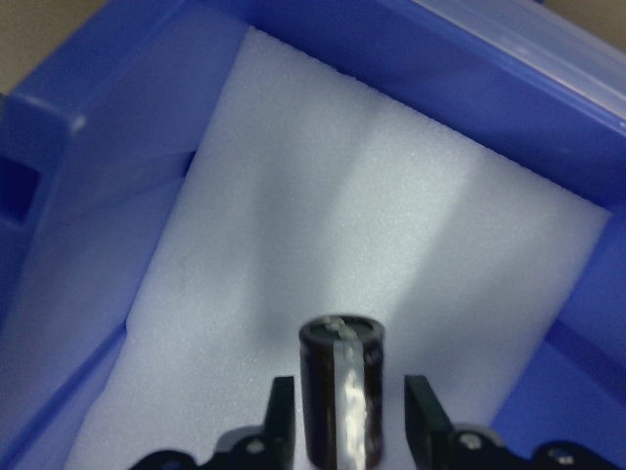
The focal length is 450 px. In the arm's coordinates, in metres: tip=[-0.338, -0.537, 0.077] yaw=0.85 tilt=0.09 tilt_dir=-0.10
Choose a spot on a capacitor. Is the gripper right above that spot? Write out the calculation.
Capacitor: pixel (341, 387)
Where the gripper would land: (349, 402)
Offset right in the picture ≈ -0.003 m
Offset up in the picture ≈ 0.008 m
Picture right, in the arm's axes = (cos(yaw), sin(yaw)) = (cos(0.85), sin(0.85)) = (0.660, 0.751)
Picture up, in the arm's axes = (-sin(yaw), cos(yaw)) = (-0.751, 0.660)
Move = offset right · picture right + offset up · picture up = -0.003 · (0.660, 0.751) + 0.008 · (-0.751, 0.660) = (-0.008, 0.003) m
Target = tip + move = (-0.338, -0.537) + (-0.008, 0.003) = (-0.346, -0.534) m
Distance to move = √((-0.008)² + 0.003²) = 0.009 m
Lined up (within 0.02 m)? 0.009 < 0.02, so yes
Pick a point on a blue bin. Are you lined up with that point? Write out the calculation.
Blue bin: pixel (99, 147)
Where the gripper would land: (349, 402)
Offset right in the picture ≈ -0.065 m
Offset up in the picture ≈ 0.089 m
Picture right, in the arm's axes = (cos(yaw), sin(yaw)) = (cos(0.85), sin(0.85)) = (0.660, 0.751)
Picture up, in the arm's axes = (-sin(yaw), cos(yaw)) = (-0.751, 0.660)
Move = offset right · picture right + offset up · picture up = -0.065 · (0.660, 0.751) + 0.089 · (-0.751, 0.660) = (-0.110, 0.010) m
Target = tip + move = (-0.338, -0.537) + (-0.110, 0.010) = (-0.448, -0.527) m
Distance to move = √((-0.110)² + 0.010²) = 0.110 m
Lined up (within 0.02 m)? 0.110 ≥ 0.02, so no
